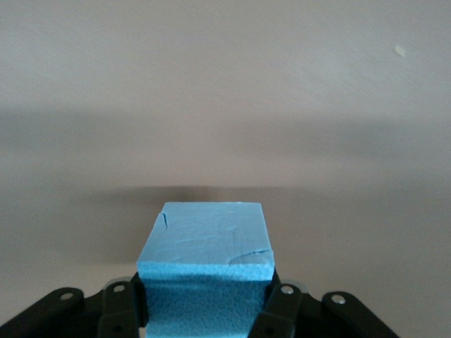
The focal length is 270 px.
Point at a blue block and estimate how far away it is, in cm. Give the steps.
Pixel: (206, 263)
Edge pixels: (137, 270), (273, 269)
Apparent size = √((273 - 137)² + (270 - 269)²) = 136 px
Real size ≈ 6.1 cm
Distance = focal length · real size / apparent size = 270 · 6.1 / 136 = 12.1 cm
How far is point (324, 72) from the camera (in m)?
0.211
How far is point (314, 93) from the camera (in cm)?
21.4
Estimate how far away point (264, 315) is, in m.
0.092
